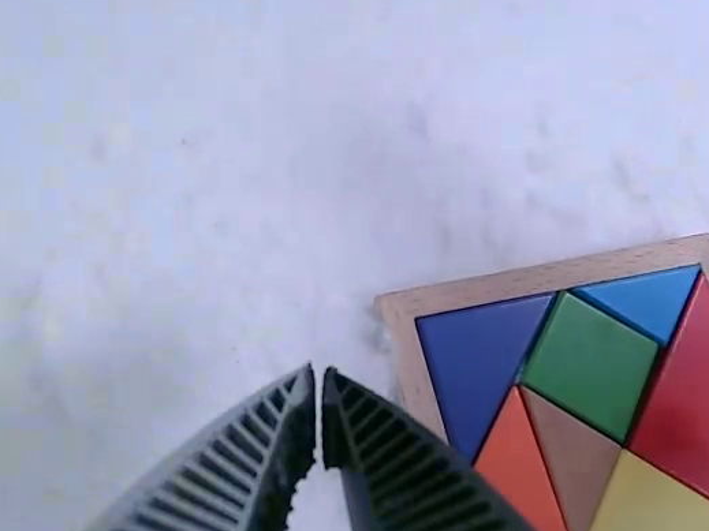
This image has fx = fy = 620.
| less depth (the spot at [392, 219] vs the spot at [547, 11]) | spot at [392, 219] |
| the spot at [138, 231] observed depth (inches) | 7.6 |
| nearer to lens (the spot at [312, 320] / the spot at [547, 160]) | spot at [312, 320] |
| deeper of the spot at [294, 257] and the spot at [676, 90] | spot at [676, 90] |
